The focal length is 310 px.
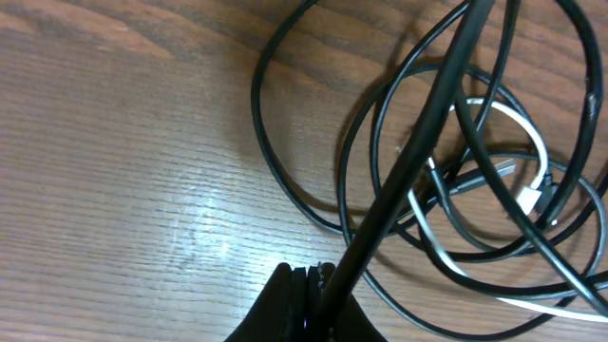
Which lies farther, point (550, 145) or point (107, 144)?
point (550, 145)

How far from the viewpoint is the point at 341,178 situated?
17.3 cm

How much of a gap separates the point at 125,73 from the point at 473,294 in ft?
0.814

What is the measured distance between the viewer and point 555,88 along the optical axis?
7.12 inches

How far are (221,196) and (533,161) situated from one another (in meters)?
0.190

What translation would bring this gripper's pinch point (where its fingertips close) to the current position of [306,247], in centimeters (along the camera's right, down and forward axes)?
(0.1, 1.1, 8.9)

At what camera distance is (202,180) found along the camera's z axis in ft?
0.550

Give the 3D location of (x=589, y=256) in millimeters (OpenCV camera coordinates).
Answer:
(197, 59, 212)

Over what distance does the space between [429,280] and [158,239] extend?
6.67 inches

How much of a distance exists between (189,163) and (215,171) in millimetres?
14

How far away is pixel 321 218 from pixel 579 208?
17.3cm

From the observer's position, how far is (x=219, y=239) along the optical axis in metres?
0.176

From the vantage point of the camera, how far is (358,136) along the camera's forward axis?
0.566 feet

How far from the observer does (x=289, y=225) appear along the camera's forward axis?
7.07 inches

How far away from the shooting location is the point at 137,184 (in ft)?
0.537

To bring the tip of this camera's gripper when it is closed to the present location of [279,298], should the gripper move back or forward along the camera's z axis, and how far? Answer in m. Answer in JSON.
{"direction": "back", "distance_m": 0.026}

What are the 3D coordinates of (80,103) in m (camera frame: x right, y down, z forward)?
(-0.112, -0.034, 0.152)

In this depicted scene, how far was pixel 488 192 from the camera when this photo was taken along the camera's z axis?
191mm

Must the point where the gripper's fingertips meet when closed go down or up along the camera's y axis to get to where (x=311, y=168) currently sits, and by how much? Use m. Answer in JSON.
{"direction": "up", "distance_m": 0.035}

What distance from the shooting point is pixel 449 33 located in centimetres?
16.5

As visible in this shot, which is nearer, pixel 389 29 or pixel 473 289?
pixel 389 29

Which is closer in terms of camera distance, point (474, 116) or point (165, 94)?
point (165, 94)

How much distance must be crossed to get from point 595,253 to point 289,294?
247 mm

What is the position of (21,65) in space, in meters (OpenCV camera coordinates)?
(-0.135, -0.051, 0.145)

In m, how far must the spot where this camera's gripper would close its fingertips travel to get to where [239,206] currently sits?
0.087
